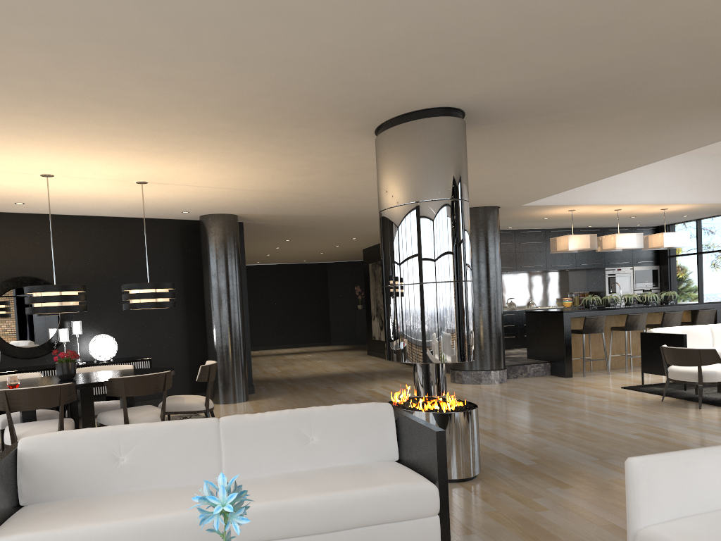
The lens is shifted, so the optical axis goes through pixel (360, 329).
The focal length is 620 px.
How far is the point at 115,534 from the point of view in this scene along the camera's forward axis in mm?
2534

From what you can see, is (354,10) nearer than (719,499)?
No

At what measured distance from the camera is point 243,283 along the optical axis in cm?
983

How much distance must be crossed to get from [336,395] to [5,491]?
6.59 m

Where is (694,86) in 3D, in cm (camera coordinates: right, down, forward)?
(230, -168, 428)

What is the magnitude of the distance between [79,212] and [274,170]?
11.2ft

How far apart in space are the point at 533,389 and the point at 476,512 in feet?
17.1

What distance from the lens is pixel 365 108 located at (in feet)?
14.4

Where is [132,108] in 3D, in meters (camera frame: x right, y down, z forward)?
(-1.53, -1.48, 4.15)

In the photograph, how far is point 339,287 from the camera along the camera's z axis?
20410mm

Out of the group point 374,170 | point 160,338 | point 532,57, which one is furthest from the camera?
point 160,338

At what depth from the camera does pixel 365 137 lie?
17.0 ft

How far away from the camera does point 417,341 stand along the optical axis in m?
4.62

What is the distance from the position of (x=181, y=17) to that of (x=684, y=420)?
5.89 m

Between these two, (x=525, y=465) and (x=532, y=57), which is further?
(x=525, y=465)

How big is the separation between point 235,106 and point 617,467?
3.86 m

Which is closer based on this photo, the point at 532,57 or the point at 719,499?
the point at 719,499

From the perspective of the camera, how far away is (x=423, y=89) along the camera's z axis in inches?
160

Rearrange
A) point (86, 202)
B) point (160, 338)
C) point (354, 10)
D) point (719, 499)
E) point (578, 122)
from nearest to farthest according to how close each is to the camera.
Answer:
point (719, 499)
point (354, 10)
point (578, 122)
point (86, 202)
point (160, 338)

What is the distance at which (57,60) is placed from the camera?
331 centimetres

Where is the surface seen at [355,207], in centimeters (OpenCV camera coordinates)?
(-7, -176, 894)

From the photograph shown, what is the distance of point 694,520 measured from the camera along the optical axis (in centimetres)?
223

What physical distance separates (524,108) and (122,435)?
357cm
